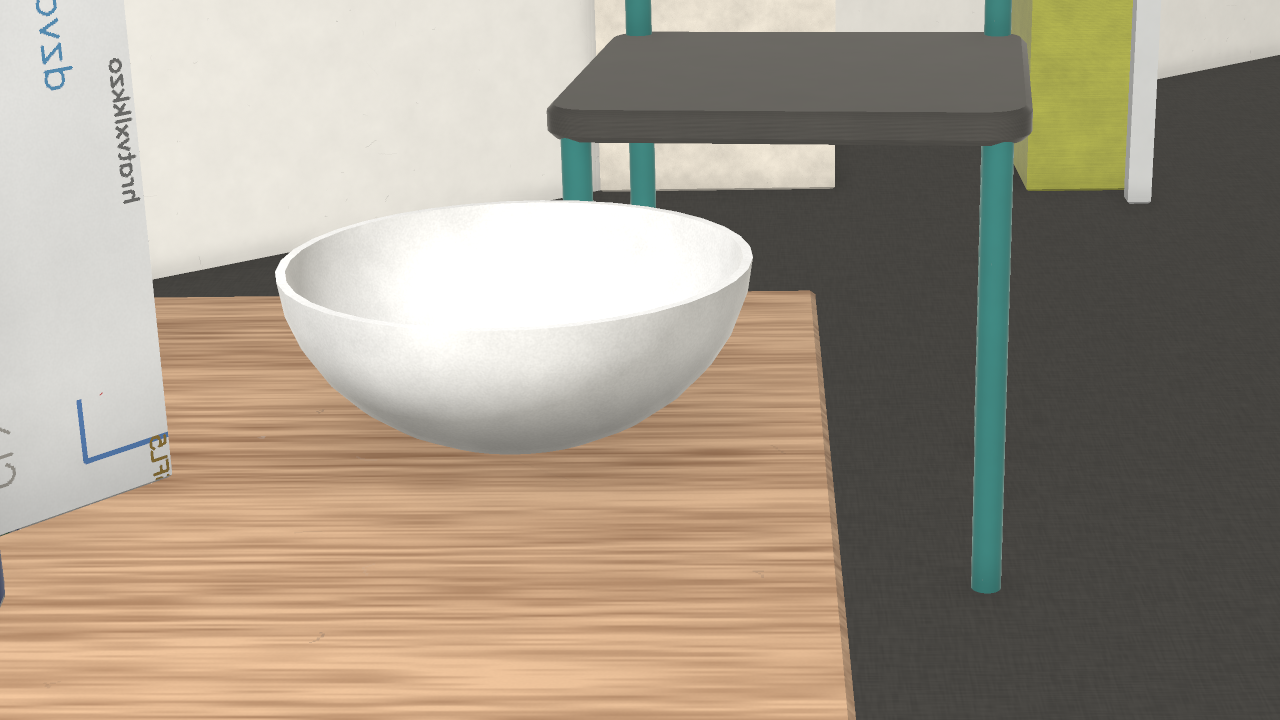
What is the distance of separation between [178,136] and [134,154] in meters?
2.54

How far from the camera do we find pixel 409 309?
715 mm

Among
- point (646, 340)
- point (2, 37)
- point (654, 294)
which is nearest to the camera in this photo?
point (2, 37)

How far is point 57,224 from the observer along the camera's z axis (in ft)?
1.94

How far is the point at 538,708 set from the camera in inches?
19.42

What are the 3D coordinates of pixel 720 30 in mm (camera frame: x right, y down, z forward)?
(130, -530, 3442)

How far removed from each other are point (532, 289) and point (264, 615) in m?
0.21

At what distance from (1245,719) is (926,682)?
26.6 centimetres

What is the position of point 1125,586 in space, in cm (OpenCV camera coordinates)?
(45.9, 21.4, 202.1)

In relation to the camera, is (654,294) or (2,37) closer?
(2,37)

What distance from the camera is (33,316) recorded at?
0.59 m

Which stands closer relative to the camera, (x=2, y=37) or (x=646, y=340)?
(x=2, y=37)

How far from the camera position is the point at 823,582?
0.56 meters

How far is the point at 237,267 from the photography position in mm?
3159

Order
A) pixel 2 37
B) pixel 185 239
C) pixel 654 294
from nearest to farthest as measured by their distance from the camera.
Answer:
pixel 2 37, pixel 654 294, pixel 185 239

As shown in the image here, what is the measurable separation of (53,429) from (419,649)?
147 mm

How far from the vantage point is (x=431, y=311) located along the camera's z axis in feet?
2.36

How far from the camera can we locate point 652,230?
71.7 centimetres

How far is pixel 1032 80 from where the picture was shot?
11.182ft

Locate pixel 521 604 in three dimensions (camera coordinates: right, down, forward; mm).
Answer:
(-30, 63, 547)

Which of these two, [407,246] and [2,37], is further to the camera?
[407,246]

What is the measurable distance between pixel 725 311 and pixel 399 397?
0.10 metres

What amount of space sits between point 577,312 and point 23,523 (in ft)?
0.67
